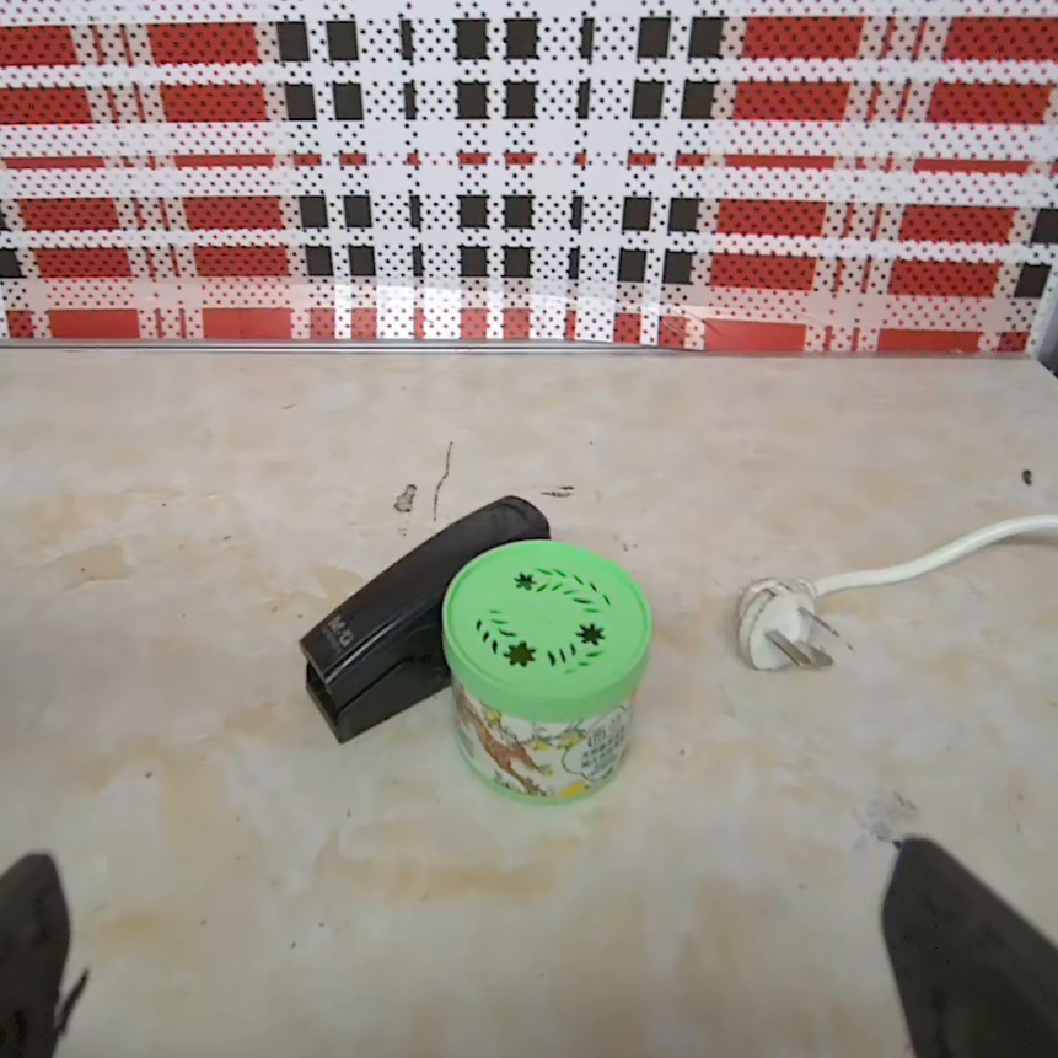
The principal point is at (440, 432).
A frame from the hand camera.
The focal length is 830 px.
- Where in 3D space is the black stapler, relative to the camera? Use the camera axes x right, y down, z forward and give the answer in m.
= (-0.025, 0.065, 0.286)
